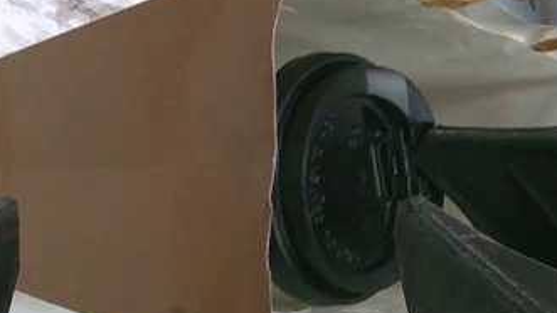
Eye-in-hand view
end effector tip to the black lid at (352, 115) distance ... 0.088 m
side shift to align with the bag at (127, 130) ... 0.029 m to the left
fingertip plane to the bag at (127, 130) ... 0.057 m
